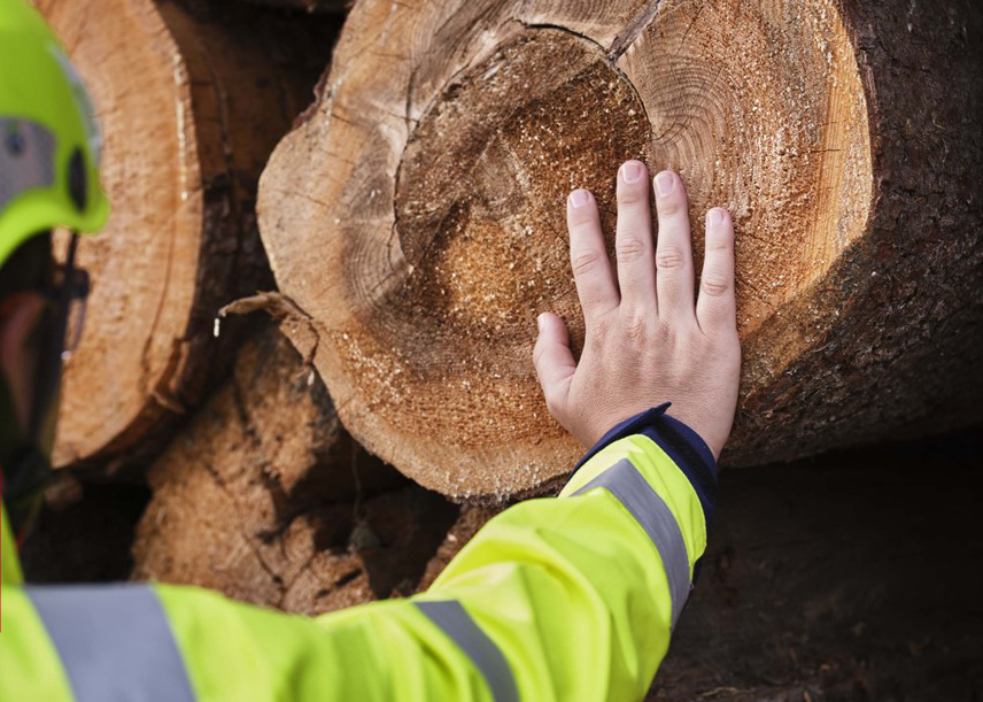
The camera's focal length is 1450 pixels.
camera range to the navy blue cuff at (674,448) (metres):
1.037
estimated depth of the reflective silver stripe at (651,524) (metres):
0.963
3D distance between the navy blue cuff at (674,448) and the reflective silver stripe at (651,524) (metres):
0.090
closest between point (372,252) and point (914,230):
point (914,230)
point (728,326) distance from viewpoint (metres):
1.071
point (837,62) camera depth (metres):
1.004
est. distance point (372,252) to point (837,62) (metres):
0.454
